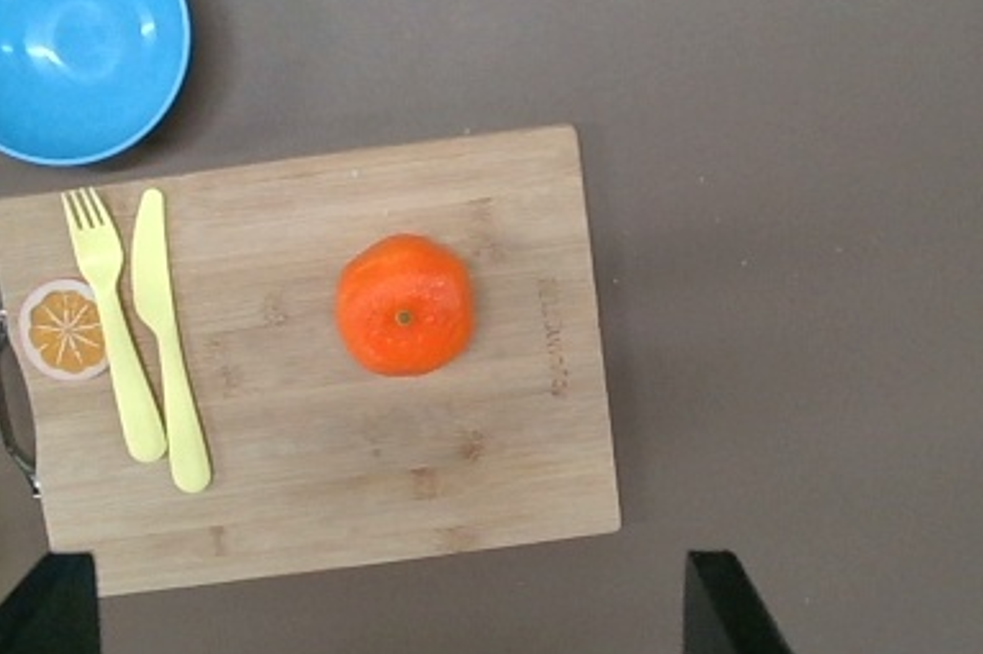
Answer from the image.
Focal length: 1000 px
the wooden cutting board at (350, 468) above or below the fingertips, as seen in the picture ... above
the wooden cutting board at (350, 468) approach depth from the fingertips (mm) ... 391
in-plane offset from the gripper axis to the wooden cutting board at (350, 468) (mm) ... left by 51; down by 126
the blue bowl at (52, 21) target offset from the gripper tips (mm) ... left by 207; up by 124; forward by 379
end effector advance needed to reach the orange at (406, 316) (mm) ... 331
